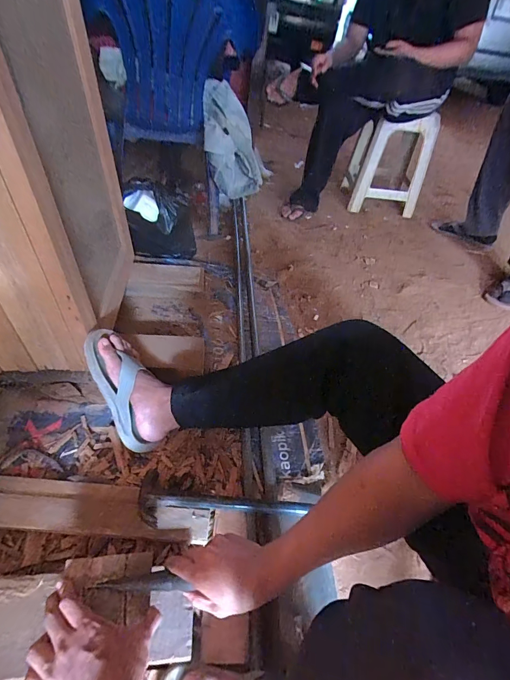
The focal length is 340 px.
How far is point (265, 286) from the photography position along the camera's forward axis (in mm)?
1255

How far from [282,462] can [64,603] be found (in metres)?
0.460

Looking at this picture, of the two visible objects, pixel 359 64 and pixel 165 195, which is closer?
pixel 165 195

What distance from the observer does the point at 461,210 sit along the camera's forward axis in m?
2.315

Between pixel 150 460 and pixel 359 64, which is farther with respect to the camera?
pixel 359 64

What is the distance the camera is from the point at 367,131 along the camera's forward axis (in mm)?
1677

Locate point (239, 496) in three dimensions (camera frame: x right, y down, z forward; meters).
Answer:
(-0.031, 0.308, 0.670)

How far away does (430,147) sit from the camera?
1.620 metres

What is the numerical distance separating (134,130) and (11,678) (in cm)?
145.9

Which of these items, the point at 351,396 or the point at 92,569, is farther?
the point at 351,396

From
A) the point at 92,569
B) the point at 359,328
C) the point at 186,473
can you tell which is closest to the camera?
the point at 92,569

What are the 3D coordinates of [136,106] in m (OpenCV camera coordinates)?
(-0.404, -0.794, 1.154)

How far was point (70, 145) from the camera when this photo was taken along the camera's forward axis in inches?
31.47

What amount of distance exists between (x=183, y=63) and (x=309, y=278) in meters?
0.806

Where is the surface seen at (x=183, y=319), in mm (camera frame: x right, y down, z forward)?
(-221, -63, 1052)

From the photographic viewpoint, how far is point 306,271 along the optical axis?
4.504 ft

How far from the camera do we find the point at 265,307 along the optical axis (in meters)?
1.144

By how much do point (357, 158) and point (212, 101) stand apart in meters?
1.068

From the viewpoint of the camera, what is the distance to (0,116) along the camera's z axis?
0.445m

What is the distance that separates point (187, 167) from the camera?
137.5 cm

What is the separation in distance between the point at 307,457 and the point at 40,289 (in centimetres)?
65.4

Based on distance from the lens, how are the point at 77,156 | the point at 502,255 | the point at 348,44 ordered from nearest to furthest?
1. the point at 77,156
2. the point at 348,44
3. the point at 502,255

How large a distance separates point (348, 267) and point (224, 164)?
64.4cm
